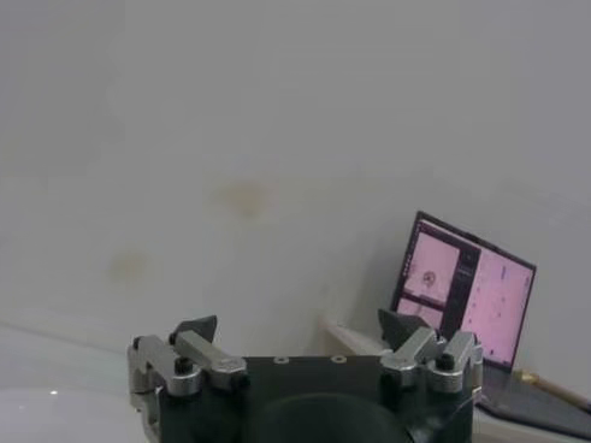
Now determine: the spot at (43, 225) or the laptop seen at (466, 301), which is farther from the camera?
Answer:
laptop seen at (466, 301)
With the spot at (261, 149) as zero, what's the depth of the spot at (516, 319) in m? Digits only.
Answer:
0.127
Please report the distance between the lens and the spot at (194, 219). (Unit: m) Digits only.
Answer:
0.716
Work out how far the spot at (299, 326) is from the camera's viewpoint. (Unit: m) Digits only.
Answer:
0.790
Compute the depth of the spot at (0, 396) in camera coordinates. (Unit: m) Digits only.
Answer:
0.398
